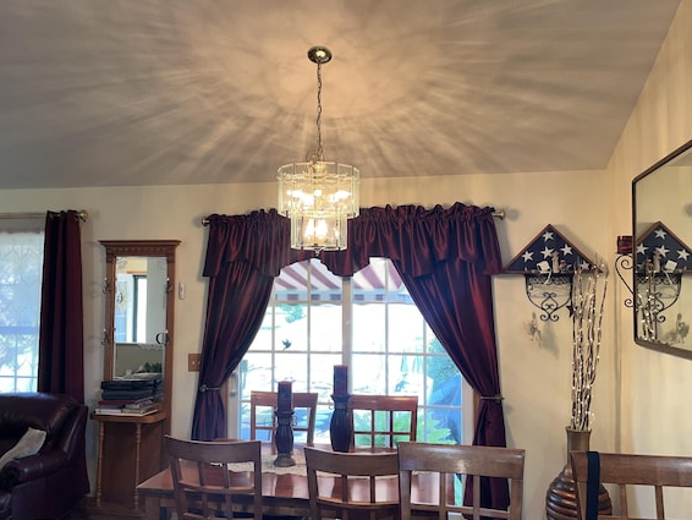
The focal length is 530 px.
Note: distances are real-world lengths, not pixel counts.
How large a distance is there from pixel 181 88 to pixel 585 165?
255 cm

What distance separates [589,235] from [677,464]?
222 cm

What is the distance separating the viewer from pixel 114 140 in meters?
3.44

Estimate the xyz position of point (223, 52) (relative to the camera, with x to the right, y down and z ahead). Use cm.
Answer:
(-61, -103, 264)

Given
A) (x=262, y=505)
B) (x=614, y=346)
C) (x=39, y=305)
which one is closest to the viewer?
(x=262, y=505)

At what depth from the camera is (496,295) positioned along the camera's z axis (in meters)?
3.57

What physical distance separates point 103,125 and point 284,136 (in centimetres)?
113

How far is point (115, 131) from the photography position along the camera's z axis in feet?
11.0

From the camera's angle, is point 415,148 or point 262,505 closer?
point 262,505

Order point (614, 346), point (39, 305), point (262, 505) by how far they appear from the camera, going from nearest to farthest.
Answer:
point (262, 505), point (614, 346), point (39, 305)

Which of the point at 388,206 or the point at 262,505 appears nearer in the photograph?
the point at 262,505

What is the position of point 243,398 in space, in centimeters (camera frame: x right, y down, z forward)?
(-77, 104, 391)

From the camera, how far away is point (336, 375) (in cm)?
263

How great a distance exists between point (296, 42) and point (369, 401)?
2006mm

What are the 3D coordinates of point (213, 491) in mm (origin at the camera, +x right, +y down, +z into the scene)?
(-523, 910, 2047)

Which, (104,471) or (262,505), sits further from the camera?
(104,471)

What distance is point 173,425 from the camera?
12.5 feet

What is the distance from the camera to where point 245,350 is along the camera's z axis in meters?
3.74

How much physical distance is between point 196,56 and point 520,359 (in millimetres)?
2685

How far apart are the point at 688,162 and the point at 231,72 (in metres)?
2.17

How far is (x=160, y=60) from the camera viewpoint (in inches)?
107

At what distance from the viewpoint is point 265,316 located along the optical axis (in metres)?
3.92

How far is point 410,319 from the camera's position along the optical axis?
3.74 metres
